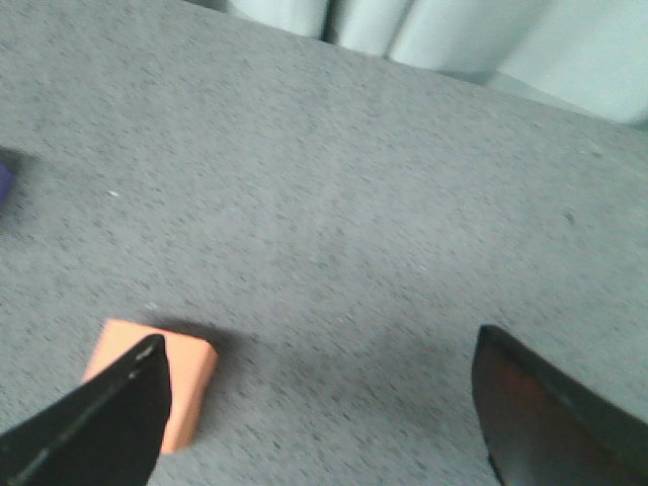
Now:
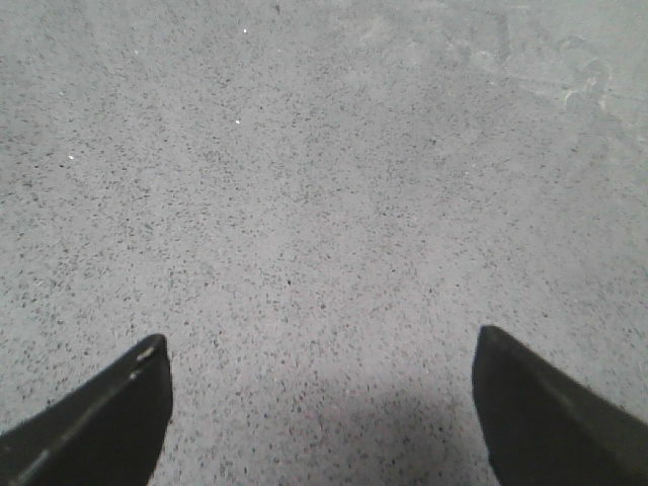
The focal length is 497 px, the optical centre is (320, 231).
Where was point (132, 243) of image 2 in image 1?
out of view
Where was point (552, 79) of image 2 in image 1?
out of view
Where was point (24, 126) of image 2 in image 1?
[315, 356]
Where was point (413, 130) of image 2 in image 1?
out of view
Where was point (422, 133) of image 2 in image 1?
out of view
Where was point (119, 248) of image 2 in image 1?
out of view
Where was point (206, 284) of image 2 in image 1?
out of view
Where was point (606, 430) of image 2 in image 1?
on the gripper
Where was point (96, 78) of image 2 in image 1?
[382, 298]
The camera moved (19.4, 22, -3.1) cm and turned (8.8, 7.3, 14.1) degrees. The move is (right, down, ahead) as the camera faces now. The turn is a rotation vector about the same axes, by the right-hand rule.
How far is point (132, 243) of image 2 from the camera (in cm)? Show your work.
Match in image 1: out of view, so can't triangulate
Depth ≈ 32.2 cm
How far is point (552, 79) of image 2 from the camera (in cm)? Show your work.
Match in image 1: out of view, so can't triangulate
Depth ≈ 47.0 cm
